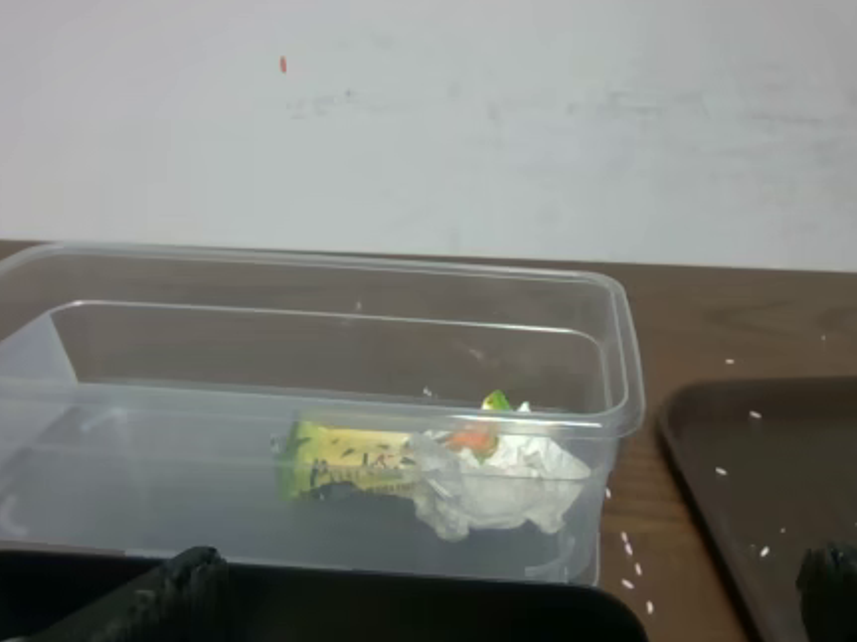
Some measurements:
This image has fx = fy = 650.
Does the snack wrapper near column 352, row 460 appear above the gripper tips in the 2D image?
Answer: yes
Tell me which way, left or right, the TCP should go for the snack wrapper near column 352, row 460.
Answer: left
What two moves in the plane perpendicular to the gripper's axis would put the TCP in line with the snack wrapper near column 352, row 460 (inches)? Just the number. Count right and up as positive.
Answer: (-2.4, -3.0)
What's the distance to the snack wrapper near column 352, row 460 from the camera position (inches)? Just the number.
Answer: 9.9
